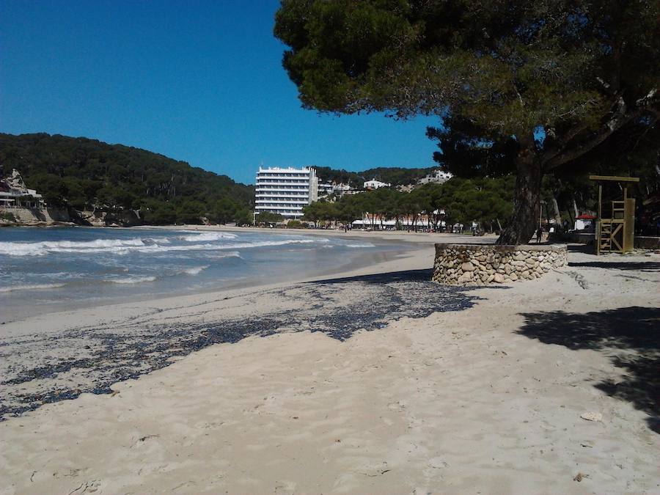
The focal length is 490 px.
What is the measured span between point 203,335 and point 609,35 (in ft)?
27.7

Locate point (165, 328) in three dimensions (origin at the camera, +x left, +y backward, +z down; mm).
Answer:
(2381, -7113, 1177)

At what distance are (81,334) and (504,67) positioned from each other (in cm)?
801

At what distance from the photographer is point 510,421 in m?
3.23

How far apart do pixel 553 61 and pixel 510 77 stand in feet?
2.33

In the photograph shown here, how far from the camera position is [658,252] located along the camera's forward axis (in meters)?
16.1

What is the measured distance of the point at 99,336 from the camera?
264 inches

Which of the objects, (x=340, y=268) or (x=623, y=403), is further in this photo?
(x=340, y=268)

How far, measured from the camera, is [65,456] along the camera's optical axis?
9.62 ft

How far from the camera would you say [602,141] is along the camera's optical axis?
33.8 ft

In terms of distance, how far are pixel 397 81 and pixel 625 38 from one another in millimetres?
3748

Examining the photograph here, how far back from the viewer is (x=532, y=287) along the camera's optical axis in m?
8.63

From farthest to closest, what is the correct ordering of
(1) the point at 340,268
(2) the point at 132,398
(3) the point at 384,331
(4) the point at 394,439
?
(1) the point at 340,268 > (3) the point at 384,331 > (2) the point at 132,398 > (4) the point at 394,439

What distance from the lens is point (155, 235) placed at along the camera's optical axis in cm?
6519

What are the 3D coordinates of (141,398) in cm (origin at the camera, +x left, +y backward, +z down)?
(150, -392, 120)

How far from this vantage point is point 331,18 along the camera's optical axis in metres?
8.61

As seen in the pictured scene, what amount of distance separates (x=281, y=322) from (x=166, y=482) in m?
4.26

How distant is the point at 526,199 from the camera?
10.2 meters

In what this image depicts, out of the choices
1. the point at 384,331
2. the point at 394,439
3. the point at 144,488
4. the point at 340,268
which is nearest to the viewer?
the point at 144,488

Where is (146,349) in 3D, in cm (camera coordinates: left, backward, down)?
(212, -566, 117)

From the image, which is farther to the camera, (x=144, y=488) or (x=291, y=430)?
(x=291, y=430)

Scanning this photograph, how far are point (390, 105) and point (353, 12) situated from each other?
1666 millimetres
